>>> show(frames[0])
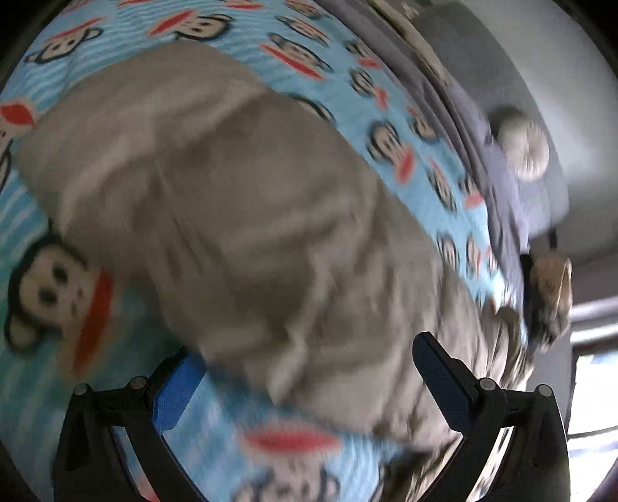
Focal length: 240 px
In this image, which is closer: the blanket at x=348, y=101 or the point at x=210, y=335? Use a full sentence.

From the camera's viewpoint, the closer of the blanket at x=348, y=101 and the point at x=210, y=335 is the point at x=210, y=335.

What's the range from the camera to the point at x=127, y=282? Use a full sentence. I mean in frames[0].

The camera is separated from the point at x=127, y=282 by 7.6 cm.

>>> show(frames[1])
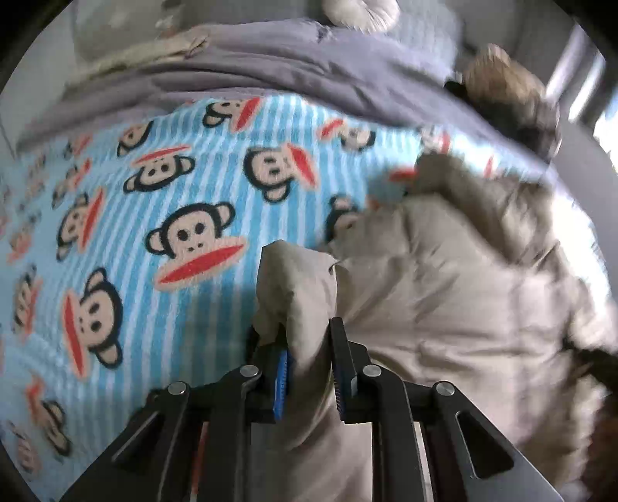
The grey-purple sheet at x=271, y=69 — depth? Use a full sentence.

The grey-purple sheet at x=271, y=69 is at a depth of 31.3 cm.

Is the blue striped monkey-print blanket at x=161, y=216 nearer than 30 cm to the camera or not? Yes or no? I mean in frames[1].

yes

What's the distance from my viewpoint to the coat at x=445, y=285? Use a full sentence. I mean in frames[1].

Relative to the camera, the coat at x=445, y=285 sits at a depth of 13.2 cm.

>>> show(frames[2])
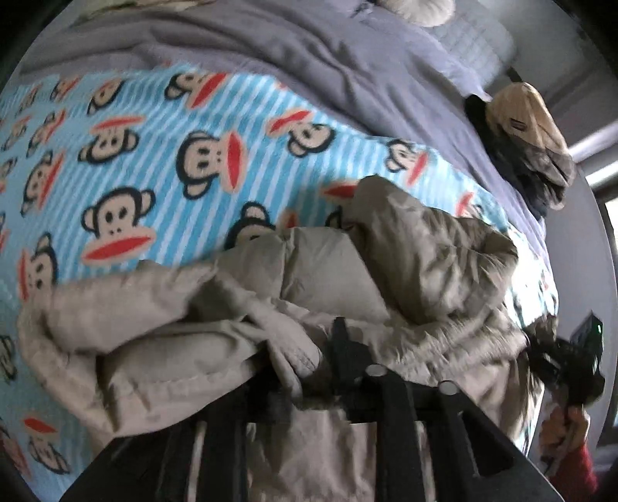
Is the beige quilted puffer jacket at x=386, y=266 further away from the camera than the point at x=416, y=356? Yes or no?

yes

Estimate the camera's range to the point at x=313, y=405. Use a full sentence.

Relative to the camera, the point at x=313, y=405 sits at a depth of 8.4 cm.

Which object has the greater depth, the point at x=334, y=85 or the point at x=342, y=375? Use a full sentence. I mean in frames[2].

Between the point at x=342, y=375 and the point at x=334, y=85, the one that lies farther from the camera is the point at x=334, y=85.

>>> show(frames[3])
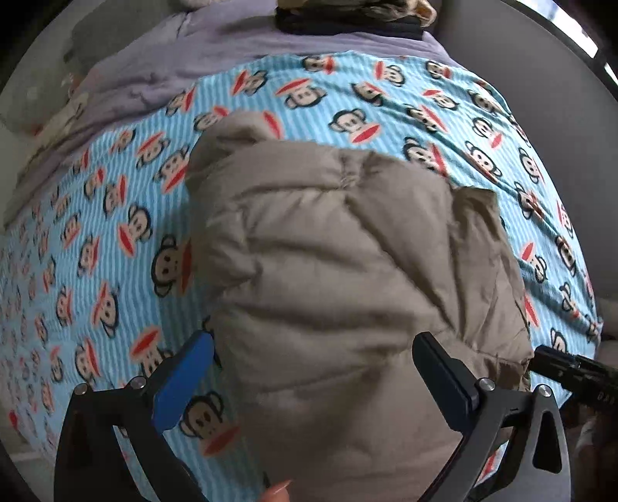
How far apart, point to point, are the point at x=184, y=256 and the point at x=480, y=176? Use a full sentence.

The 3D distance between the point at x=184, y=256 and the point at x=480, y=176 comes to 44.0 cm.

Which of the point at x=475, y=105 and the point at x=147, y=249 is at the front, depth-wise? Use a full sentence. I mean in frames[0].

From the camera's viewpoint, the closer of the point at x=475, y=105 and the point at x=147, y=249 is the point at x=147, y=249.

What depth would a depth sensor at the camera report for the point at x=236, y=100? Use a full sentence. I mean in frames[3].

Judging by eye, the point at x=236, y=100 is 33.0 cm from the camera.

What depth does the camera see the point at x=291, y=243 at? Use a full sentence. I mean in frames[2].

Looking through the camera, the point at x=291, y=243 is about 17.4 cm away.

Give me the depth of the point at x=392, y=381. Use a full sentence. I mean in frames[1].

Along the camera's viewing axis, the point at x=392, y=381 is 6.7 cm out.

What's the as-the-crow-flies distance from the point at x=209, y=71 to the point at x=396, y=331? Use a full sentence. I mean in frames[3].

Measured point to point, the point at x=209, y=71 and the point at x=396, y=331 are 59.8 cm apart.

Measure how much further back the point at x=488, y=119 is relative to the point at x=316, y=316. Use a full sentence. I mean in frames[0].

Measured from the camera, the point at x=488, y=119 sits behind the point at x=316, y=316 by 80.1 cm.

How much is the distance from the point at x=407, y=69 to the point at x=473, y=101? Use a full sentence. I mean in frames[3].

As the crow flies, the point at x=407, y=69 to the point at x=473, y=101 is 16.1 cm.

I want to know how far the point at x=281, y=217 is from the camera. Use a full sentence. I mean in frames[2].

From the lens, the point at x=281, y=217 is about 21.5 cm away.

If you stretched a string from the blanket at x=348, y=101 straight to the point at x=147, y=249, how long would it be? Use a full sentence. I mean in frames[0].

The blanket at x=348, y=101 and the point at x=147, y=249 sit about 21.0 cm from each other.

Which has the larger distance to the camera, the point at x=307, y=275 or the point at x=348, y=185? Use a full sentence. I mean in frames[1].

Out of the point at x=307, y=275 and the point at x=348, y=185, the one further from the camera is the point at x=348, y=185.

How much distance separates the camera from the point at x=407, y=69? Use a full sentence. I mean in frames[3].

Measured from the camera, the point at x=407, y=69 is 35.6 cm away.

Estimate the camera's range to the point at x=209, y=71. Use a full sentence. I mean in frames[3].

Judging by eye, the point at x=209, y=71 is 36.6 cm from the camera.

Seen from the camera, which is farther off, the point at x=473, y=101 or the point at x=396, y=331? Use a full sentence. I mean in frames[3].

Measured from the camera, the farther of the point at x=473, y=101 and the point at x=396, y=331 is the point at x=473, y=101.

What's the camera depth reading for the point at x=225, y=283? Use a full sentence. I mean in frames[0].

Relative to the camera, the point at x=225, y=283 sits at a depth of 8.7 cm.

